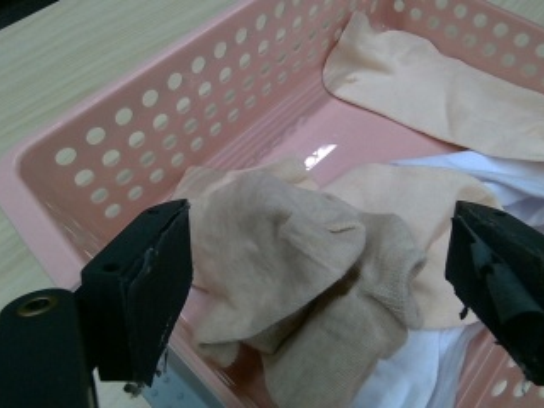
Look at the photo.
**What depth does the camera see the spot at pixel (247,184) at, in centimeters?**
Relative to the camera, the spot at pixel (247,184) sits at a depth of 15.6 centimetres.

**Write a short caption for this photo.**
Soft fabric items in a pink basket

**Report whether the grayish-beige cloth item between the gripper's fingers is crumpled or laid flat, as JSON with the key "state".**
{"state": "crumpled"}

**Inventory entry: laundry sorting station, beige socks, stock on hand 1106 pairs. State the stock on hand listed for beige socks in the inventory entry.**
The entry lists 1106 pairs of beige socks on hand.

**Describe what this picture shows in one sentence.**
A black two-fingered gripper is positioned over a pink perforated basket holding beige, pale peach and white fabric items, on a light wood-grain surface.

